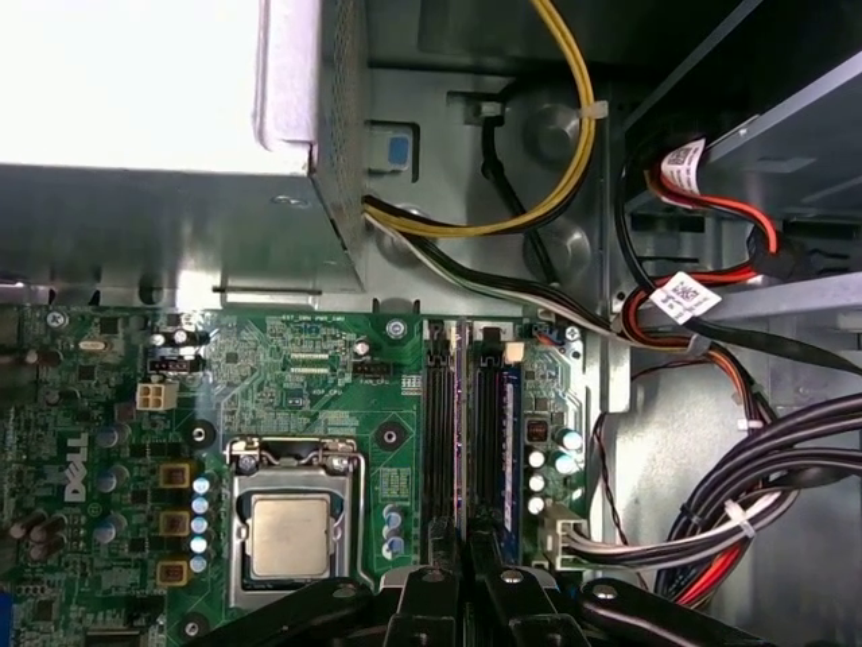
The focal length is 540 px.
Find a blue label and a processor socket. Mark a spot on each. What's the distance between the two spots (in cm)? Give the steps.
Blue label: at (511, 445), depth: about 20.2 cm
Processor socket: at (290, 534), depth: about 20.5 cm
Difference across the image: about 9.2 cm
Depth difference = 20.5 - 20.2 = 0.3 cm
Straight-line distance = sqrt(difference across the image^2 + depth difference^2) = sqrt(9.2^2 + 0.3^2) = 9.2 cm
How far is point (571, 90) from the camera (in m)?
0.24
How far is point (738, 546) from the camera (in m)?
0.17
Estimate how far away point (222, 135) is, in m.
0.07
